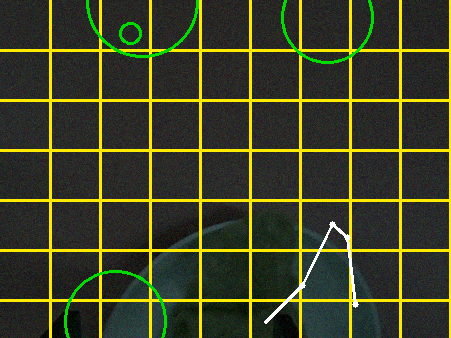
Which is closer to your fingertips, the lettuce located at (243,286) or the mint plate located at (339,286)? lettuce
